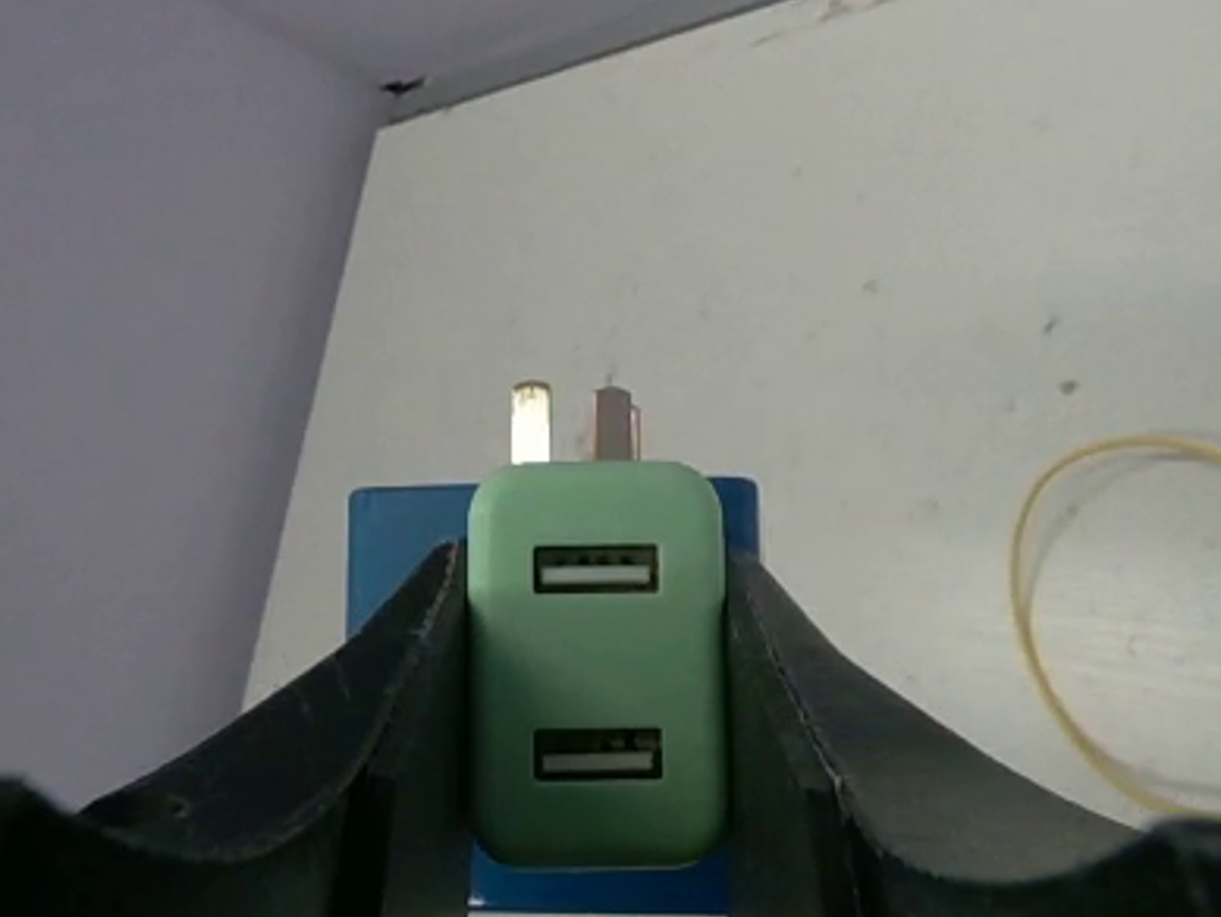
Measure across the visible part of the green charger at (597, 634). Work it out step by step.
Physical span ≈ 3.9 cm
Endpoints: (595, 462), (600, 867)
Apparent span = √((600 - 595)² + (867 - 462)²) = 405 px
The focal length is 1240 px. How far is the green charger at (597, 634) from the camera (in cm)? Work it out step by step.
Distance from the camera = focal length · physical span / apparent span = 1240 · 3.9 / 405 = 11.9 cm
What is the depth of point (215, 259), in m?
0.862
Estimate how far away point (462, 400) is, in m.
0.743
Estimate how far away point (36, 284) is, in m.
0.781
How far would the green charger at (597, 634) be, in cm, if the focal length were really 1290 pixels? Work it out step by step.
Distance from the camera = focal length · physical span / apparent span = 1290 · 3.9 / 405 = 12.4 cm
